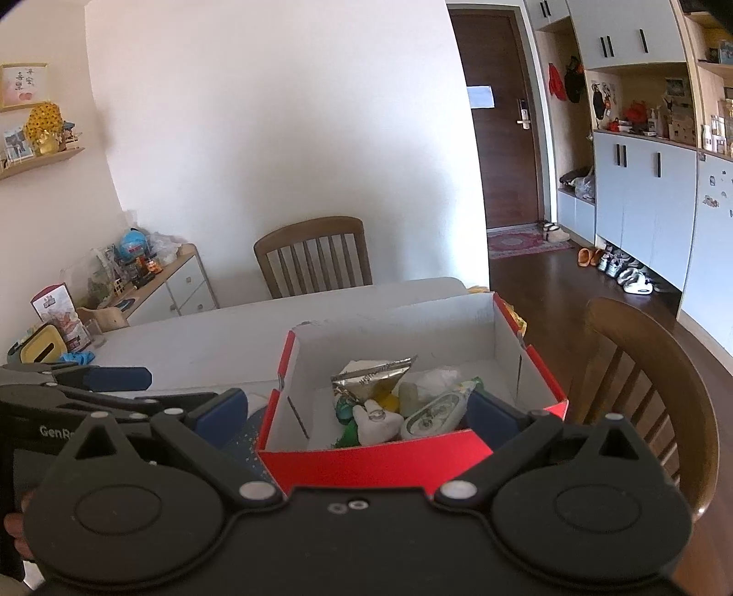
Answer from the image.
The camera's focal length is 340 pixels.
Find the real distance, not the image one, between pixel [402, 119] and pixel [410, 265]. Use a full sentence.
Measured point to point, pixel [402, 119] and pixel [410, 265] are 61.0cm apart.
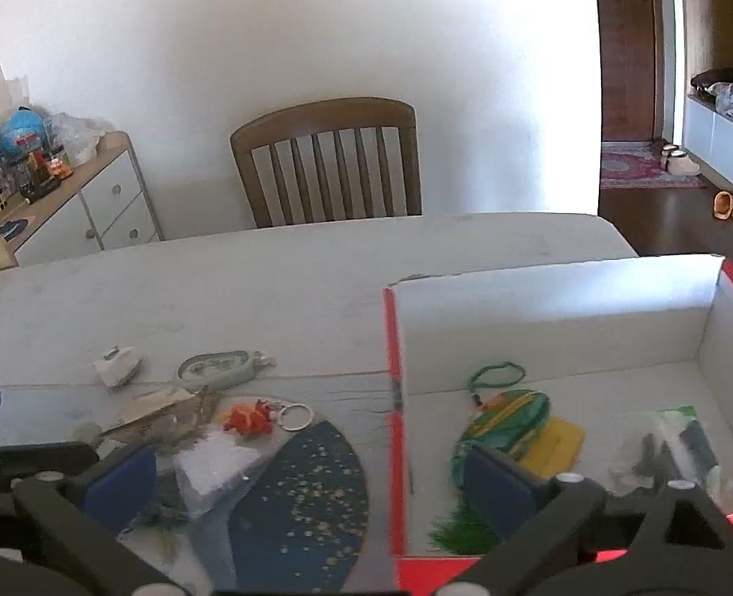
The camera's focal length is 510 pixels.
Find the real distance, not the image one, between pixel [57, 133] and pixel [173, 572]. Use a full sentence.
Measured point to point, pixel [57, 133] and pixel [173, 572] are 123.8cm apart.
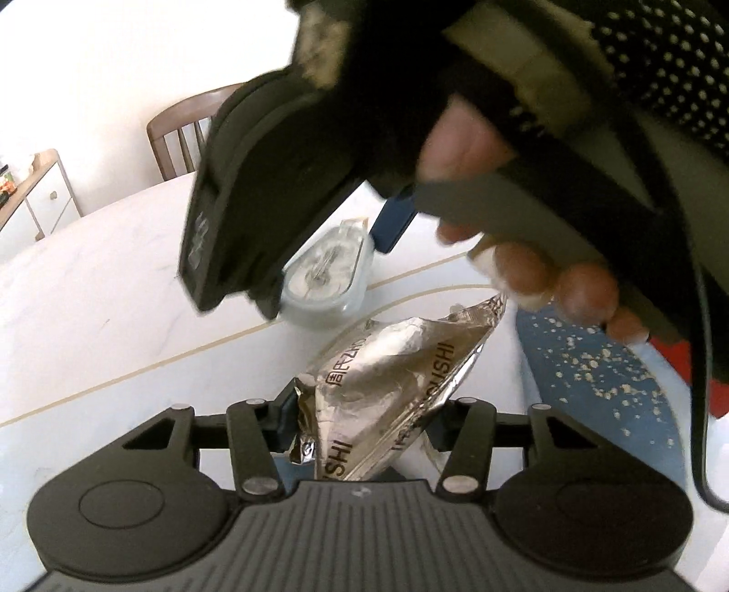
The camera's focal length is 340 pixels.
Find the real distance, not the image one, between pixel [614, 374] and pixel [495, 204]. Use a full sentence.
Measured point to point, pixel [614, 374] and pixel [495, 204] are 15.0cm apart.
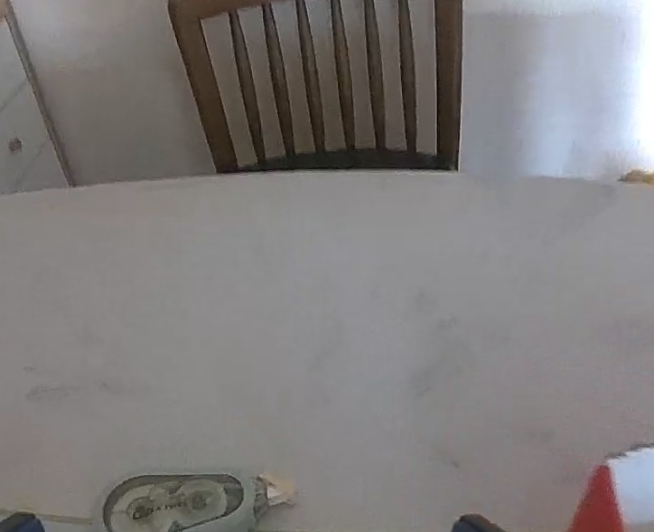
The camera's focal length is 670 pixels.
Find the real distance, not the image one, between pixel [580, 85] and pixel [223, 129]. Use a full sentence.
Measured point to point, pixel [580, 85] and pixel [223, 129] are 63.2cm apart.
